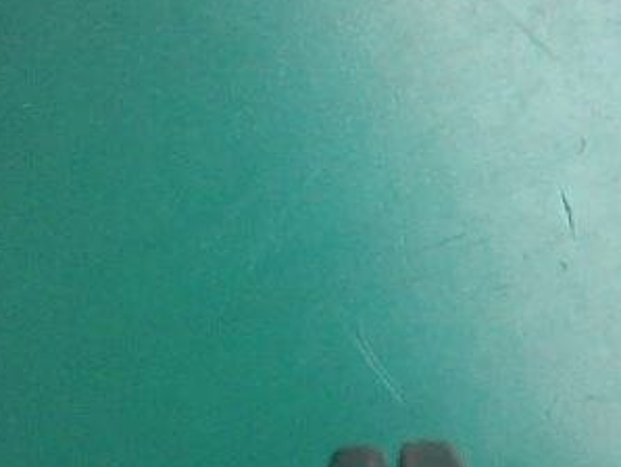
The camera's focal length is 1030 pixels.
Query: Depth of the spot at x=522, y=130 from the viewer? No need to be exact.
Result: That's 23cm.
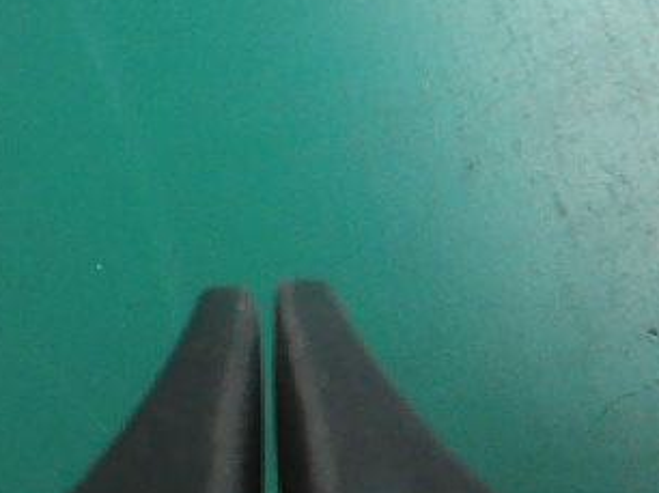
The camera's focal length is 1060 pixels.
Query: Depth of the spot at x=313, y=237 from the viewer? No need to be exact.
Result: That's 40cm.
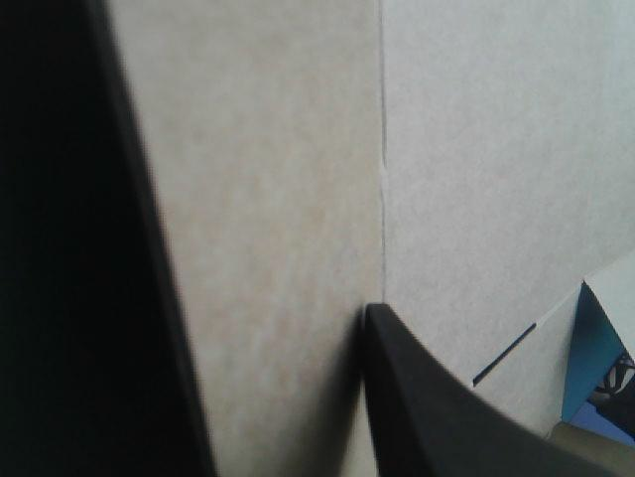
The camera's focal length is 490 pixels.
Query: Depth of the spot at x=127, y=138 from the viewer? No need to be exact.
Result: That's 5cm.
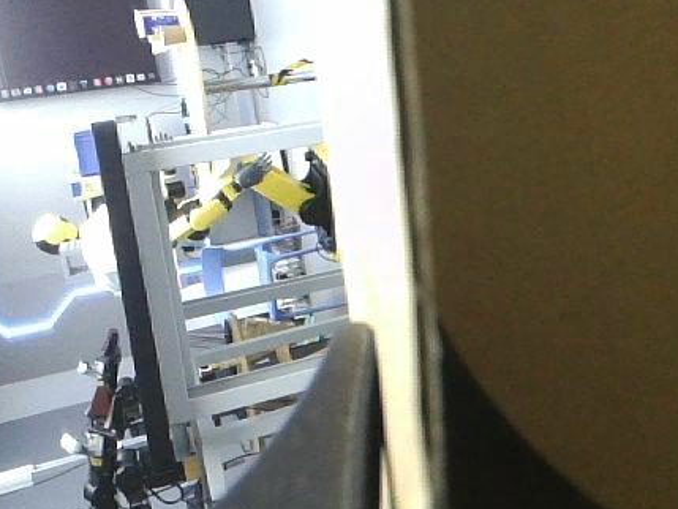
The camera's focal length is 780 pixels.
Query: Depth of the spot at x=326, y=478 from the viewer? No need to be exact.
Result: That's 8cm.
